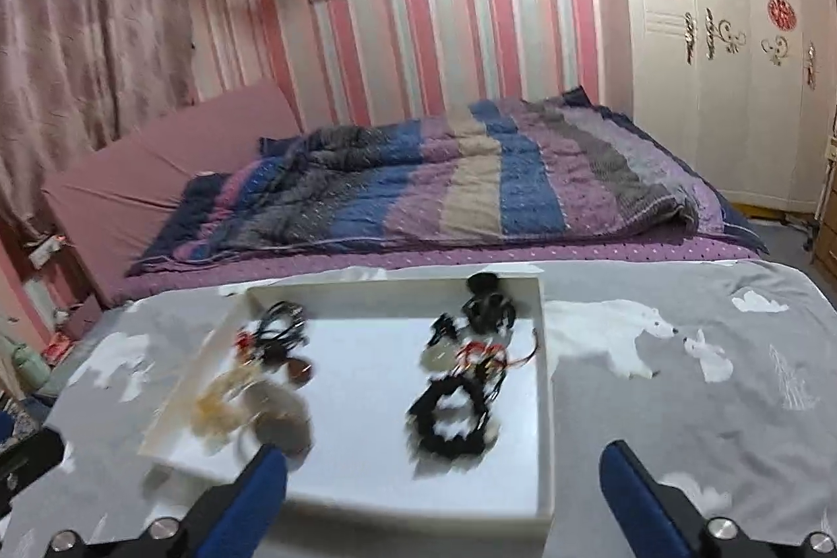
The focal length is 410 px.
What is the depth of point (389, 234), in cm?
107.4
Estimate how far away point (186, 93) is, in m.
1.601
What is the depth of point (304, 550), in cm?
23.5
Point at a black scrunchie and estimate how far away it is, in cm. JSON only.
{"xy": [471, 444], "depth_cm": 27.8}
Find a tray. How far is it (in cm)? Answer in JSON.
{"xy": [368, 331], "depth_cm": 40.3}
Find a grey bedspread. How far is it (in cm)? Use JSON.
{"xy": [764, 411], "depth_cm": 25.5}
